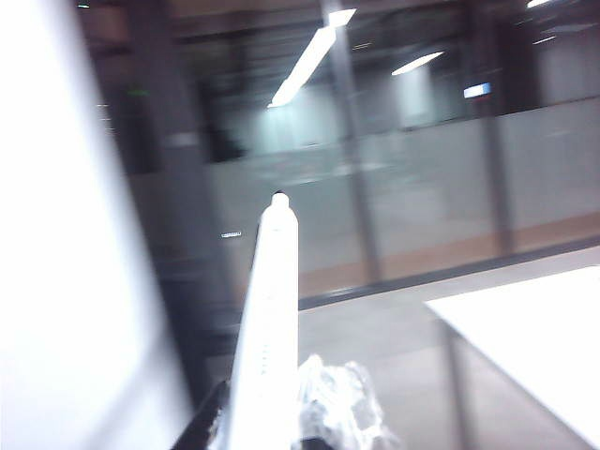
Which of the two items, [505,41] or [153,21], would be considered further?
[505,41]

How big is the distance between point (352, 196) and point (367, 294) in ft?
2.404

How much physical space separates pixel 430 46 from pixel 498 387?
205.5 cm

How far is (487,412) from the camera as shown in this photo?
1841 millimetres

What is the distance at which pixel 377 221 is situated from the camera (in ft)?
9.808

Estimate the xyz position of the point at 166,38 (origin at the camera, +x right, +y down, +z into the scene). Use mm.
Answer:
(-624, -830, 1925)

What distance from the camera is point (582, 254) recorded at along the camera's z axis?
3.126 meters

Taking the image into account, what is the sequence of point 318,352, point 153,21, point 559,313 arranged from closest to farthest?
point 559,313 < point 153,21 < point 318,352

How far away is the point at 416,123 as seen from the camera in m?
2.843

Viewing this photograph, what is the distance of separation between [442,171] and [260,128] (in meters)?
1.280

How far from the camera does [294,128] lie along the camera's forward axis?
8.976 feet

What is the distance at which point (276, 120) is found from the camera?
2.708 m

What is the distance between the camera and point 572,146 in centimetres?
300.7

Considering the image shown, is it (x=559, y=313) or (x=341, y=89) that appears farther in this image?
(x=341, y=89)

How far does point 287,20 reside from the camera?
8.514 ft

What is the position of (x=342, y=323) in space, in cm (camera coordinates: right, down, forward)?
(24.2, 65.0, 276.2)

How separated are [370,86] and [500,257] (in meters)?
1.549

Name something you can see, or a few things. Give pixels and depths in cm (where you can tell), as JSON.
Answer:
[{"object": "whiteboard", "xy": [47, 234]}, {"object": "marker pen", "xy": [266, 318], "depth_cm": 10.3}, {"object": "white table", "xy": [534, 347], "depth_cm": 84.3}]
